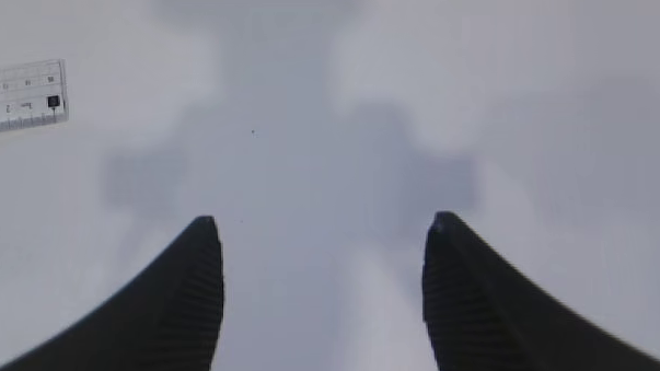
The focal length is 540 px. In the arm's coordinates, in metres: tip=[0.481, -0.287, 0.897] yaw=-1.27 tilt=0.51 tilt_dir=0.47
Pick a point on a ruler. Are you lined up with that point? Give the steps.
Ruler: pixel (21, 96)
Where the gripper would land: (338, 194)
Offset right in the image ≈ -0.146 m
Offset up in the image ≈ 0.044 m
Image right, in the arm's axes = (cos(yaw), sin(yaw)) = (cos(-1.27), sin(-1.27)) = (0.296, -0.955)
Image up, in the arm's axes = (-sin(yaw), cos(yaw)) = (0.955, 0.296)
Move = offset right × image right + offset up × image up = -0.146 × (0.296, -0.955) + 0.044 × (0.955, 0.296) = (-0.001, 0.152) m
Target = tip + move = (0.481, -0.287) + (-0.001, 0.152) = (0.480, -0.135) m
Length of the move = √((-0.001)² + 0.152²) = 0.152 m
Lined up (within 0.02 m)? 0.152 ≥ 0.02, so no
